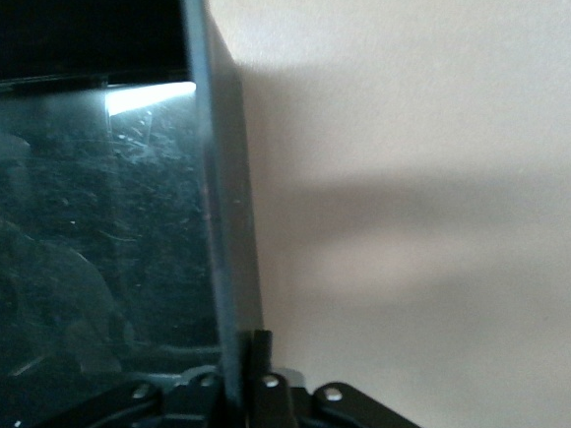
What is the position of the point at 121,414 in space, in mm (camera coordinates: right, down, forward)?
(-44, 54, 100)

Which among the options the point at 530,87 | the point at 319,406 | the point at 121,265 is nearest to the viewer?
the point at 319,406

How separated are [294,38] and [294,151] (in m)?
0.053

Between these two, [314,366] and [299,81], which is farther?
[314,366]

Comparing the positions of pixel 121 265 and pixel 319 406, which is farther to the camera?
pixel 121 265

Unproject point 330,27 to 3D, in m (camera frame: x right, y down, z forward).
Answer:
(0.021, -0.087, 0.178)

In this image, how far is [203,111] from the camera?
3.59 inches

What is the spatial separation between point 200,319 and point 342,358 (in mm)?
80

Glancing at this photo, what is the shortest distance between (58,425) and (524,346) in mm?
212

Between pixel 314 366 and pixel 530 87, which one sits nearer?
pixel 530 87

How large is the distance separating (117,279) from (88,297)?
2.1 centimetres

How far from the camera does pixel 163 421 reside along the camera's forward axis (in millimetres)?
93

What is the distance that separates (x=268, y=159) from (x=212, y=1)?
7.8 centimetres

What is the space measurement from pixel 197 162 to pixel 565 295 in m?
0.198

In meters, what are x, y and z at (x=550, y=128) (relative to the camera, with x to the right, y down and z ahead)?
(0.125, -0.040, 0.180)

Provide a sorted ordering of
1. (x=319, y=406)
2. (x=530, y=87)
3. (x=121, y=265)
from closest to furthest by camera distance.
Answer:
(x=319, y=406) < (x=530, y=87) < (x=121, y=265)

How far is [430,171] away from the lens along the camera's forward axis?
7.37 inches

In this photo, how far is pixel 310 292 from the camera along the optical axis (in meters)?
0.202

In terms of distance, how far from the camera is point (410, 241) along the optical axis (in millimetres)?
194

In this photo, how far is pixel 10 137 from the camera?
0.194m

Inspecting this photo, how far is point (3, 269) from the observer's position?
0.206 m

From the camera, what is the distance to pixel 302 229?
0.643 ft

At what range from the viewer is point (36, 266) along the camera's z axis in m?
0.205
